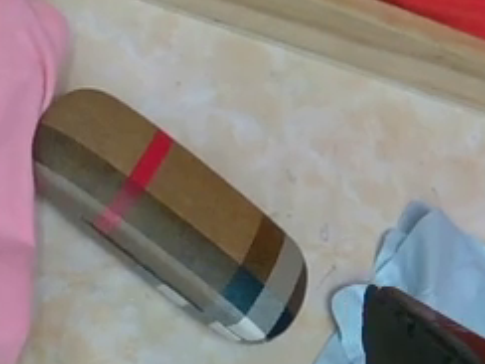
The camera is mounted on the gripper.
real length of the brown plaid case (millimetres): 155
the brown plaid case span across (millimetres): 60
Euclidean the brown plaid case at (114, 172)–the light-blue cloth at (446, 267) (millimetres): 220
farther one between the brown plaid case and the light-blue cloth: light-blue cloth
